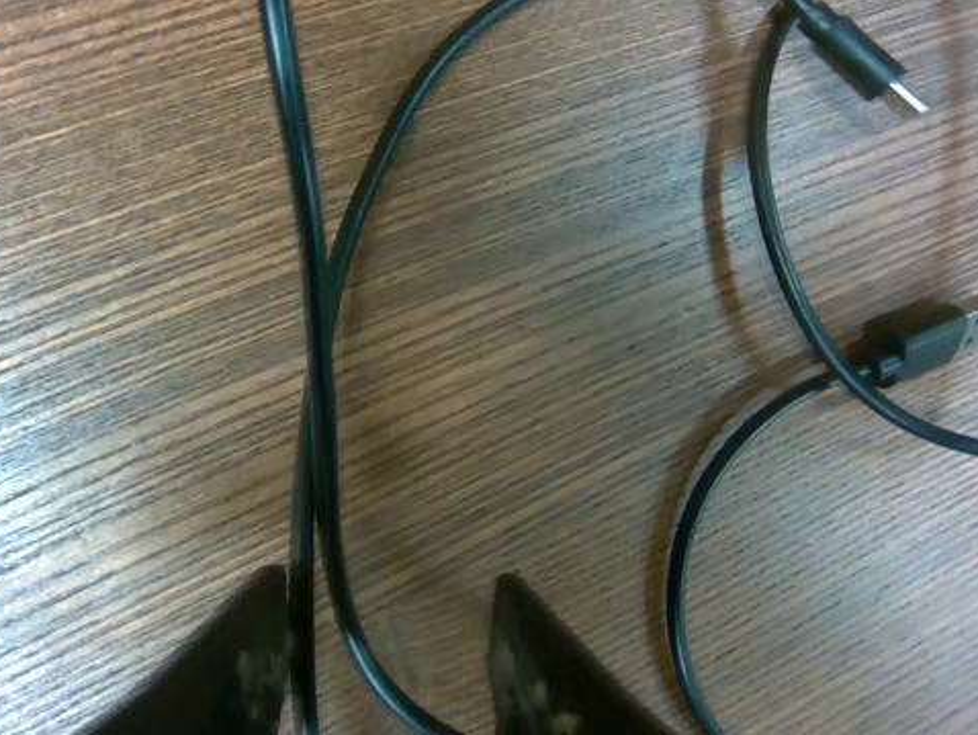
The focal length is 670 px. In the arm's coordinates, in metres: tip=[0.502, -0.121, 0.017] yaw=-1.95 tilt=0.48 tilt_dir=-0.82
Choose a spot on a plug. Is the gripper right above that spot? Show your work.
Plug: pixel (931, 332)
Going straight down, the gripper lands at: (360, 549)
Gap right in the picture ≈ 0.125 m
Gap up in the picture ≈ 0.041 m
Picture right, in the arm's axes = (cos(yaw), sin(yaw)) = (cos(-1.95), sin(-1.95)) = (-0.370, -0.929)
Picture up, in the arm's axes = (-sin(yaw), cos(yaw)) = (0.929, -0.370)
Move = gap right × picture right + gap up × picture up = 0.125 × (-0.370, -0.929) + 0.041 × (0.929, -0.370) = (-0.008, -0.131) m
New position = tip + move = (0.502, -0.121) + (-0.008, -0.131) = (0.494, -0.252) m
Length of the move = √((-0.008)² + (-0.131)²) = 0.131 m
Lined up (within 0.02 m)? 0.131 ≥ 0.02, so no
